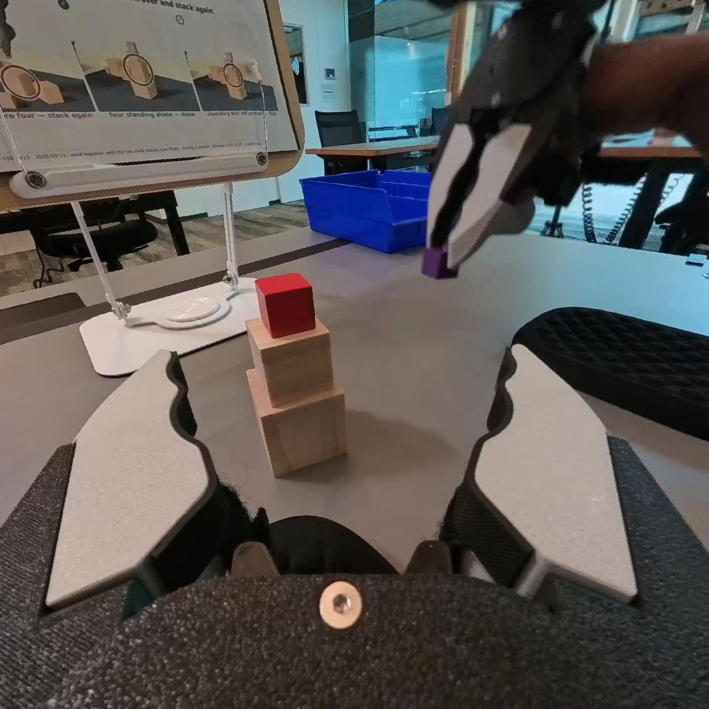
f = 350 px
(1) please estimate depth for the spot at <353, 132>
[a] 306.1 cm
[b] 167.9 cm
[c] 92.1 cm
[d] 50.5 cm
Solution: [a]
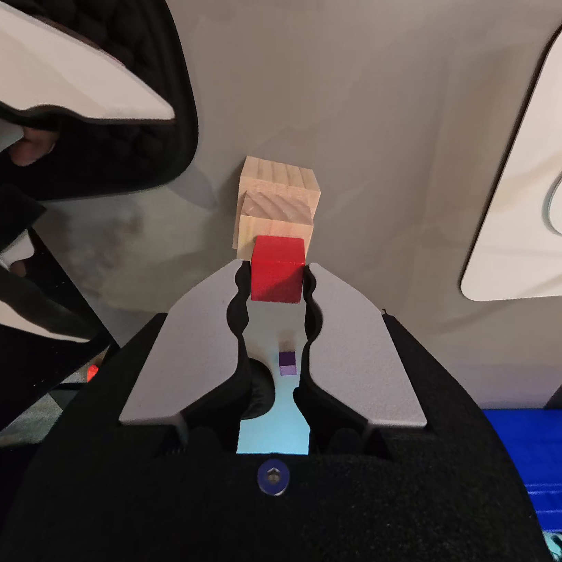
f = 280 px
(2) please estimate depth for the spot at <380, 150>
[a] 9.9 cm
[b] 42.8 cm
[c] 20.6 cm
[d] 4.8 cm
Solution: [c]
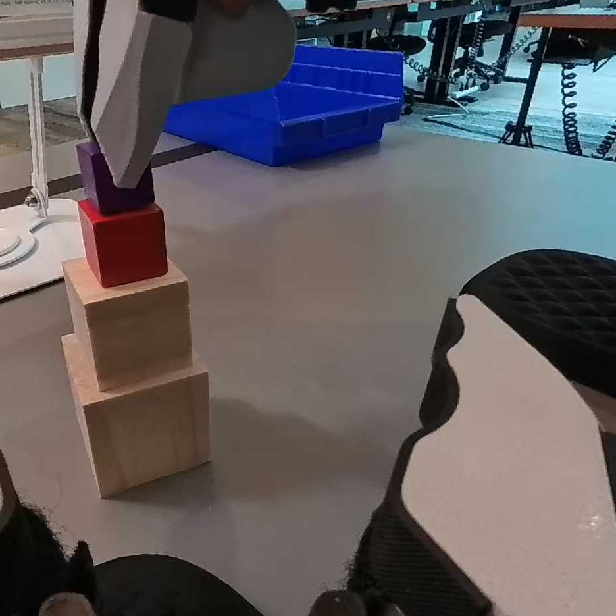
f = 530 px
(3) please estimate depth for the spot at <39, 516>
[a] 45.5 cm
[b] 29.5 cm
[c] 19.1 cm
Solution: [c]
